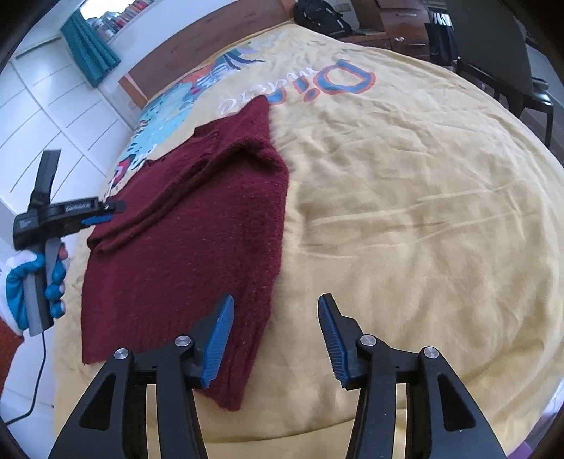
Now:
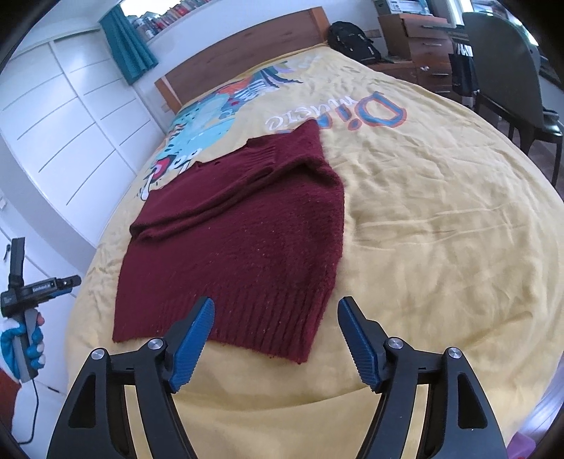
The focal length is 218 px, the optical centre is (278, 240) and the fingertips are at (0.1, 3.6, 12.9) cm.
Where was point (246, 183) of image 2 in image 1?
[182, 180]
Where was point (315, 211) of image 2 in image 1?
[249, 210]
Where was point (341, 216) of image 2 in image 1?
[279, 215]
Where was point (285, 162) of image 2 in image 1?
[221, 150]
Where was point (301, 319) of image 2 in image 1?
[229, 359]
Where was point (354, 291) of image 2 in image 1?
[297, 320]
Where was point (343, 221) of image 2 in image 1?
[282, 222]
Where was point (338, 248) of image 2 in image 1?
[272, 263]
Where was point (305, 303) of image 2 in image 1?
[233, 337]
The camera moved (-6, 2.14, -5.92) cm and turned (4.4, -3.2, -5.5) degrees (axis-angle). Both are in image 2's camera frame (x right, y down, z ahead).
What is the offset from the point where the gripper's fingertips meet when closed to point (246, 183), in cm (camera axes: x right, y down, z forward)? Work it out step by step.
Same point in image 1: (182, 180)
Lens distortion: too large to triangulate
Depth ≈ 35.0 cm
Right of the camera ≈ -5.2 cm
Down from the camera ≈ -9.6 cm
From the fingertips = (right, down, depth) - fingertips = (-5.2, -9.6, 35.0) - (0.1, 3.6, 12.9) = (-5.3, -13.2, 22.1) cm
Between the fingers? no
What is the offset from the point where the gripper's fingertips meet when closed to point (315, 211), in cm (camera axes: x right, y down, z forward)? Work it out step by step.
Same point in image 1: (249, 210)
Lens distortion: small
With the camera's turn undone = (249, 210) rotated by (-4.4, 3.2, 5.5) degrees = (264, 225)
Shift in x = 264 - 315 = -51 px
Pixels from centre = 264 - 278 = -14 px
Depth = (focal length × move right - pixels from centre × move ahead) / shift = (218 × (-6) - (-14) × (-5.92)) / (-51) = (-1308 - 82.88) / (-51) = -1390.88 / (-51) = 27.3 cm
Right of the camera = (x - centre x) × depth / focal length = (315 - 278) × 27.3 / 218 = 4.6 cm
Down from the camera = (y - centre y) × depth / focal length = (211 - 240) × 27.3 / 218 = -3.6 cm
From the fingertips = (right, down, depth) - fingertips = (4.6, -3.6, 27.3) - (0.1, 3.6, 12.9) = (4.5, -7.2, 14.4) cm
Between the fingers? no
